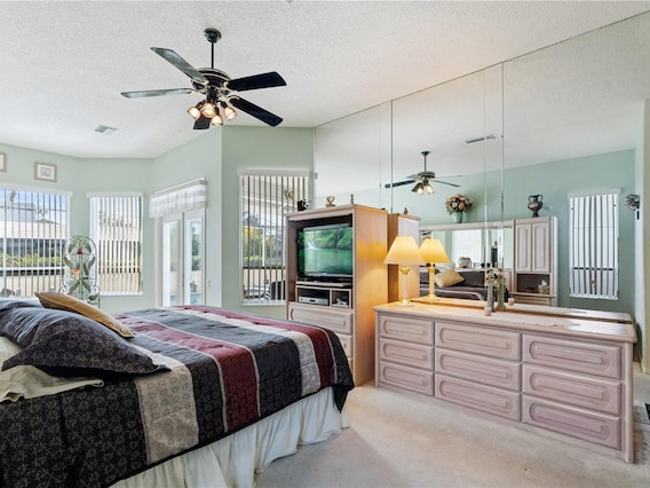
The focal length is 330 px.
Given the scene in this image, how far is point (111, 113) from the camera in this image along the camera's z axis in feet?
12.8

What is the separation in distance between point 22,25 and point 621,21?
4.39 metres

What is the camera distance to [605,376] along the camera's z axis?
2032mm

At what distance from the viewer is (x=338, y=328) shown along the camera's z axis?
3.25 metres

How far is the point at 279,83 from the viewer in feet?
7.62

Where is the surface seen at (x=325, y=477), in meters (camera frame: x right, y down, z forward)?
(0.00, 1.29, 1.82)

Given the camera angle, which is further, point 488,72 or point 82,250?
point 82,250

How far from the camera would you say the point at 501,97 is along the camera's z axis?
3004 mm

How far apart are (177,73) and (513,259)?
3466mm

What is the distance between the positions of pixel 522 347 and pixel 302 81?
2.95m

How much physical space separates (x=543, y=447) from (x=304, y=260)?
8.58 ft

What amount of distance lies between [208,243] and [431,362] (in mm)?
3193

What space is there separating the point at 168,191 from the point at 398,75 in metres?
3.82

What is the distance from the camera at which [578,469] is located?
1900mm

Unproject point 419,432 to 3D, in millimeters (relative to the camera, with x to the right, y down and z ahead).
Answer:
(662, 1321, 2307)

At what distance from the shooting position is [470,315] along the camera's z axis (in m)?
2.66

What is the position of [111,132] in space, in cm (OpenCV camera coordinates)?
(-291, -152, 447)

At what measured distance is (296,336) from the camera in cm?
210

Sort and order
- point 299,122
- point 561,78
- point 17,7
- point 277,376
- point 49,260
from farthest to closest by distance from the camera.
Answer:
point 49,260
point 299,122
point 561,78
point 17,7
point 277,376

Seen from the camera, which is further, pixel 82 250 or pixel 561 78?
pixel 82 250

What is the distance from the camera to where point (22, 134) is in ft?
14.8

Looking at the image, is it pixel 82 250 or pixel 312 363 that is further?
pixel 82 250

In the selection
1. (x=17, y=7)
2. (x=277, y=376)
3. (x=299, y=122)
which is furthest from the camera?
(x=299, y=122)
